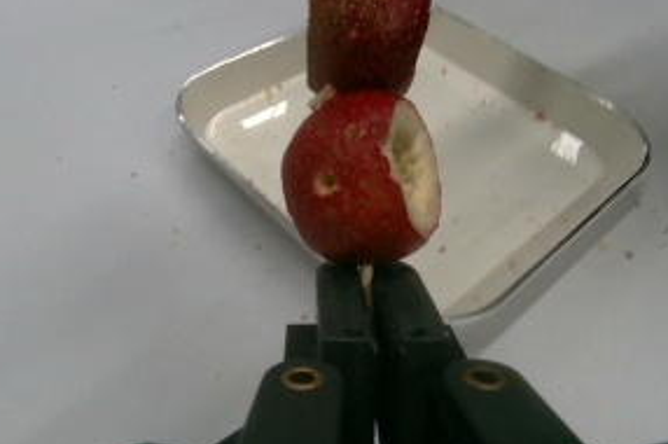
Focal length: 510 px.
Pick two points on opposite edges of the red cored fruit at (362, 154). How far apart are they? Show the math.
Physical size ≈ 2.8 cm
Edge pixels: (362, 92), (362, 262)
Size in the image = 262 - 92 = 170 px
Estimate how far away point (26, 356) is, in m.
0.154
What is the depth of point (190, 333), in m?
0.162
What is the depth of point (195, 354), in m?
0.157
